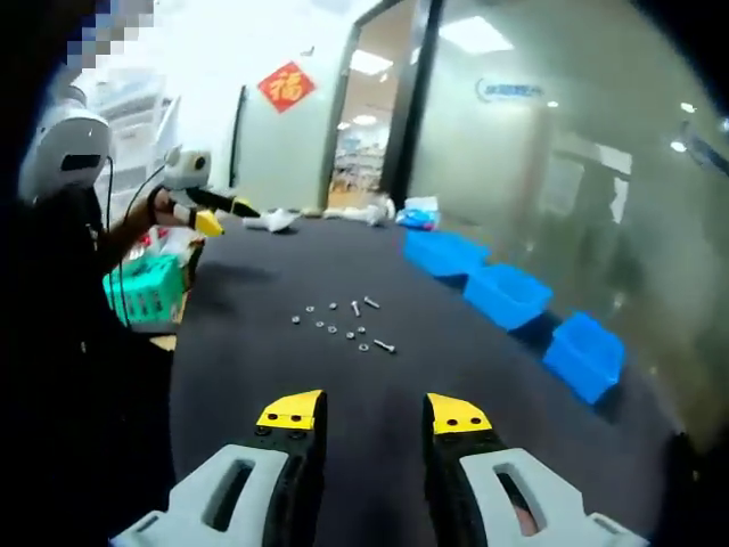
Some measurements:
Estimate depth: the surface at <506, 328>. 32.4 cm
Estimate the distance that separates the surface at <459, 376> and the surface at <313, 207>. 176.3 cm
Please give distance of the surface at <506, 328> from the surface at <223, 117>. 194.6 cm
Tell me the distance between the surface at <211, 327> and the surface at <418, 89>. 103.6 cm
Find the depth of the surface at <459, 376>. 23.6 cm
